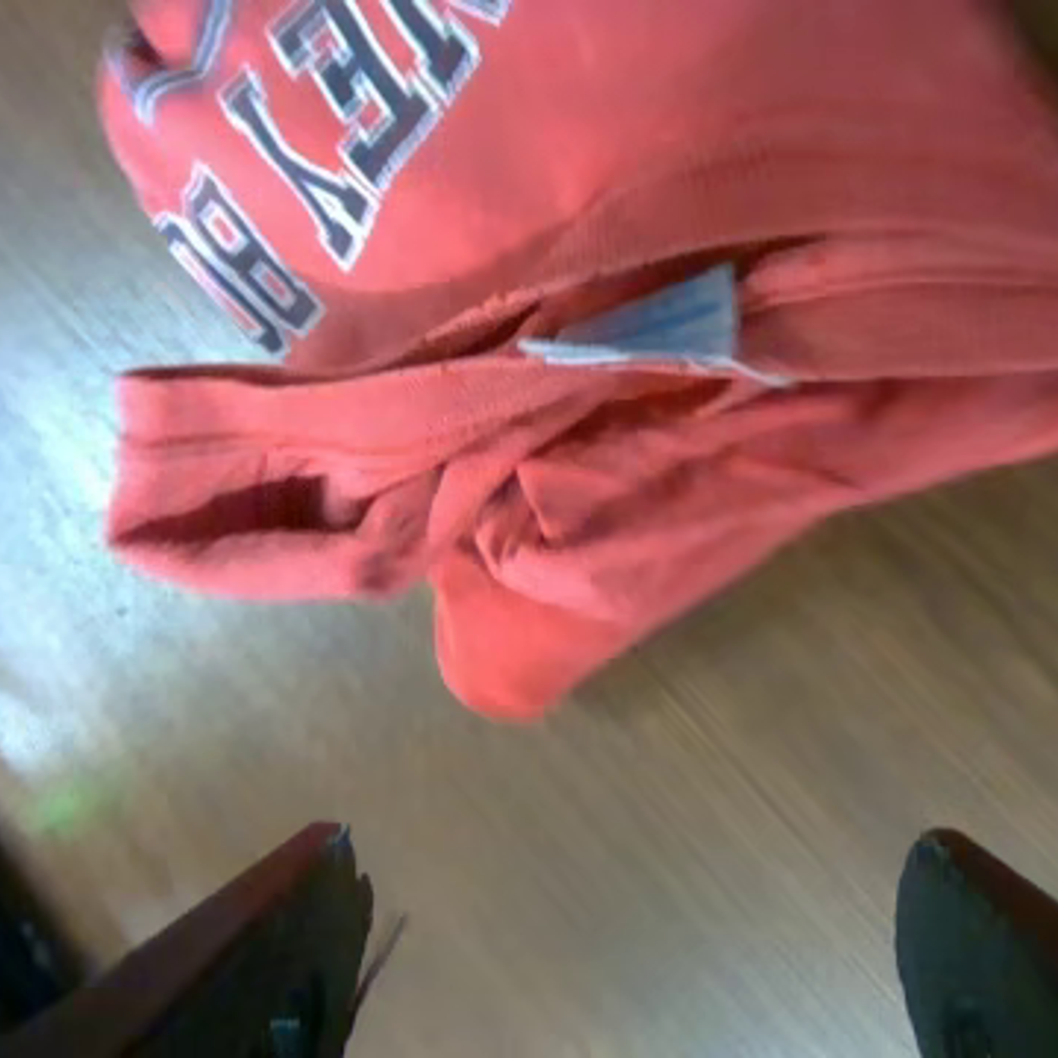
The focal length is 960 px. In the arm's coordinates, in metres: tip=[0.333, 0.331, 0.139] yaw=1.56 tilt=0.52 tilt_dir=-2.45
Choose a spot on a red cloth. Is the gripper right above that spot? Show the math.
Red cloth: at (824, 145)
Spot straight below the gripper: (843, 649)
Gap right in the picture ≈ 0.008 m
Gap up in the picture ≈ 0.092 m
Picture right, in the arm's axes = (cos(yaw), sin(yaw)) = (cos(1.56), sin(1.56)) = (0.011, 1.000)
Picture up, in the arm's axes = (-sin(yaw), cos(yaw)) = (-1.000, 0.011)
Move = gap right × picture right + gap up × picture up = 0.008 × (0.011, 1.000) + 0.092 × (-1.000, 0.011) = (-0.092, 0.009) m
Goal = tip + move = (0.333, 0.331) + (-0.092, 0.009) = (0.241, 0.340) m
Distance to move = √((-0.092)² + 0.009²) = 0.092 m
Lined up (within 0.02 m)? 0.092 ≥ 0.02, so no
